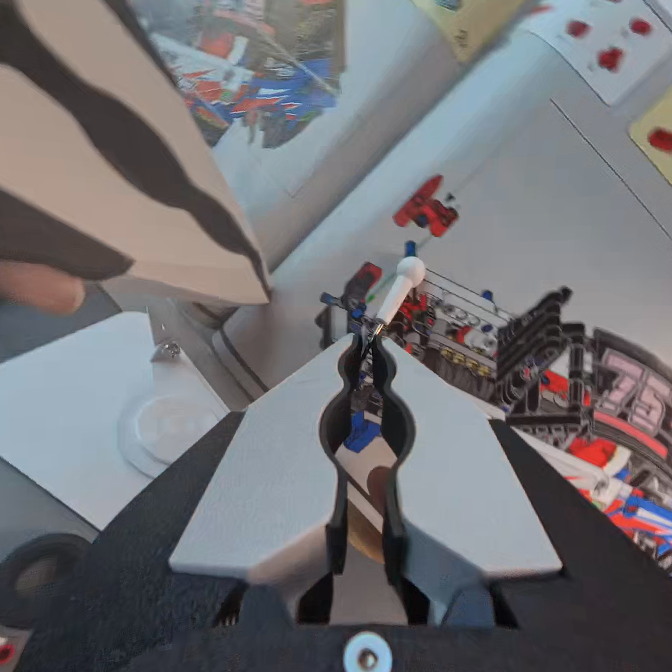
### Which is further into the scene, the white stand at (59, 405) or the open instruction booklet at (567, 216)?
The white stand is the more distant one.

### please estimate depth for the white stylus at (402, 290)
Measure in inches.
Its depth is about 5.8 in.

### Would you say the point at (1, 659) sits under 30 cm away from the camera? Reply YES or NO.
YES

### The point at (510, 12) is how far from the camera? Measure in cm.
Looks like 15.6 cm.

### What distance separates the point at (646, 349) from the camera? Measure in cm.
The camera is 14.1 cm from the point at (646, 349).

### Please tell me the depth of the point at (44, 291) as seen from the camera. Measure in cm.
Looks like 10.3 cm.

